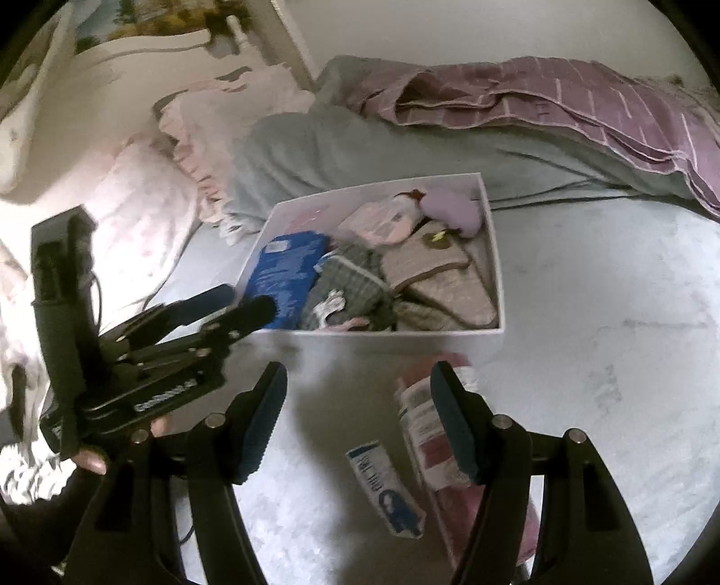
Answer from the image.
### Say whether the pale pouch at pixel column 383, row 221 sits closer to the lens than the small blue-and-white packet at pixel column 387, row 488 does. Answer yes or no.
No

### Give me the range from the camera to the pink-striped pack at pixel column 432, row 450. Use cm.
About 12 cm

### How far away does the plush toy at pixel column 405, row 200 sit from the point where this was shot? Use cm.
About 27 cm

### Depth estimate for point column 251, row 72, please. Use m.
About 0.70 m

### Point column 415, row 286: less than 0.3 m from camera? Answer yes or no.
Yes

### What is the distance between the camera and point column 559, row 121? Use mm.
About 185 mm

